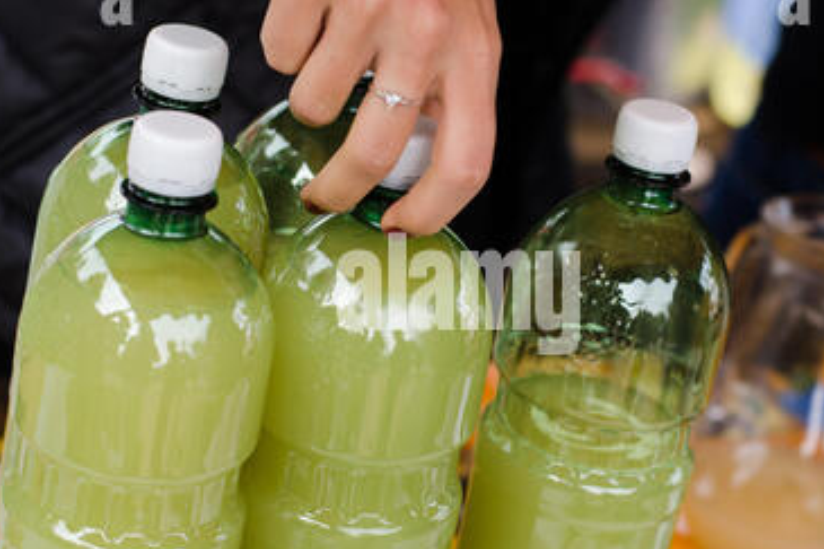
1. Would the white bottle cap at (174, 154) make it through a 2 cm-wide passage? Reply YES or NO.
NO
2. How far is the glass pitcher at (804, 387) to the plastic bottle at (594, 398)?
24.5 cm
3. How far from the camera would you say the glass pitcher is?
106.8 cm
